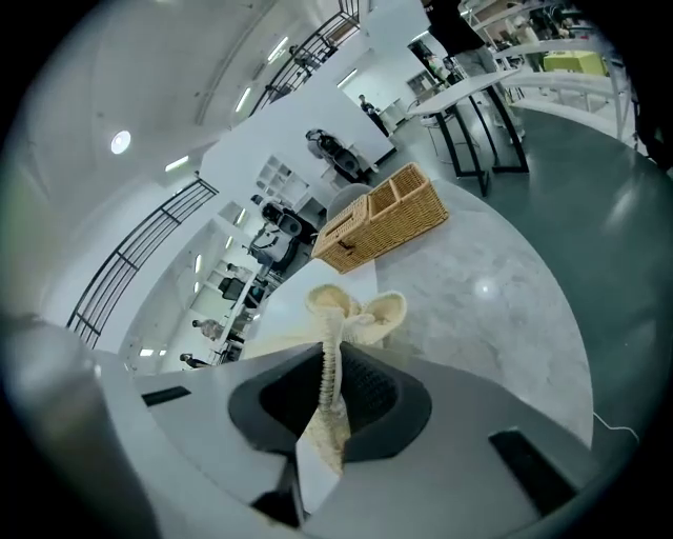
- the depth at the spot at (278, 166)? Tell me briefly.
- 3239 millimeters, roughly.
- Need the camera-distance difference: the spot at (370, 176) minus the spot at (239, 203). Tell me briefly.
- Looks like -1028 millimeters.
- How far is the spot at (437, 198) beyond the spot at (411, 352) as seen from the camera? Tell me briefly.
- Depth difference is 50 millimeters.
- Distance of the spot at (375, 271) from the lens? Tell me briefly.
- It's roughly 351 millimeters from the lens.
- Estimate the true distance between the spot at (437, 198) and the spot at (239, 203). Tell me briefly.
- Around 5233 millimeters.
